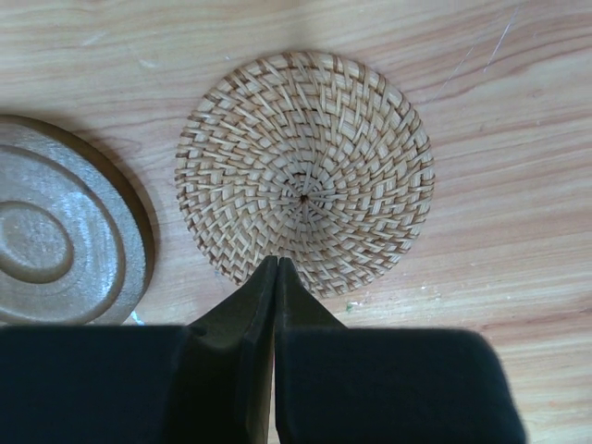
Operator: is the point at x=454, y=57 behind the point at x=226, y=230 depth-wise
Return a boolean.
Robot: False
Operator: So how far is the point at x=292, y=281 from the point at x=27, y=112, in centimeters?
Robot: 12.6
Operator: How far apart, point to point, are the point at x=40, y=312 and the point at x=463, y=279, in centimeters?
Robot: 20.2
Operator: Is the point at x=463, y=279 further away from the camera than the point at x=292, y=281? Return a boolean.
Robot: True
